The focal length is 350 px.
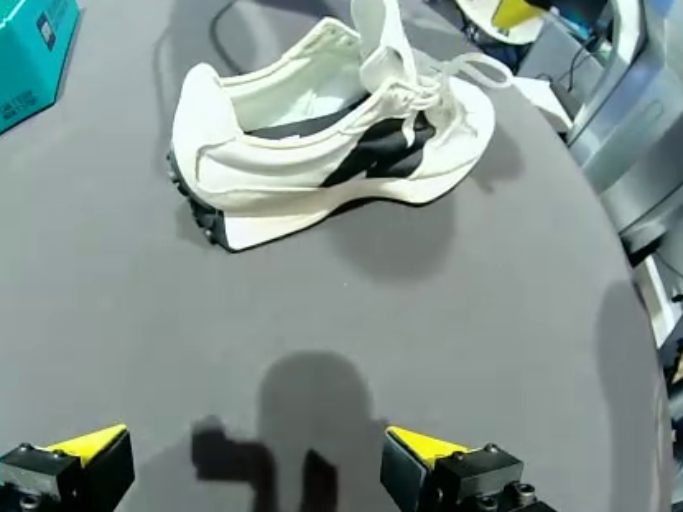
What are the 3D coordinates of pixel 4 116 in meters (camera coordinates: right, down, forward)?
(-0.390, -0.201, 0.249)

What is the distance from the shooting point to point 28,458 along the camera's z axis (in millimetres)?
43

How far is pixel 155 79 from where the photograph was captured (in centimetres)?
32.1

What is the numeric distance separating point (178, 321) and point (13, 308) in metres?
0.16

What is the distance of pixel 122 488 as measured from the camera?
0.228 ft

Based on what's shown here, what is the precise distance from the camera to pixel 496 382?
237 mm

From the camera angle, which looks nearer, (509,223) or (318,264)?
(318,264)

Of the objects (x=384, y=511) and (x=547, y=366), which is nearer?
(x=384, y=511)

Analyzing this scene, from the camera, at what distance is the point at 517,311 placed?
267 mm

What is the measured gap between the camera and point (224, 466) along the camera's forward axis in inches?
7.09

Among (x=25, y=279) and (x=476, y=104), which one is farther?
(x=476, y=104)

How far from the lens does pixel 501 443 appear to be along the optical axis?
21.8 centimetres

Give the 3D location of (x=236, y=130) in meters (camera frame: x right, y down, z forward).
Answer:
(-0.053, -0.069, 0.174)

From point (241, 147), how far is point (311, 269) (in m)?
0.10

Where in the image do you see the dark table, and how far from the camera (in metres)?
[56, 293], 0.204 metres

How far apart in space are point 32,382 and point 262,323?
0.19m

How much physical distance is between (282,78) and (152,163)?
0.467 feet

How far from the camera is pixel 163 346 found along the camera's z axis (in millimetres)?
206
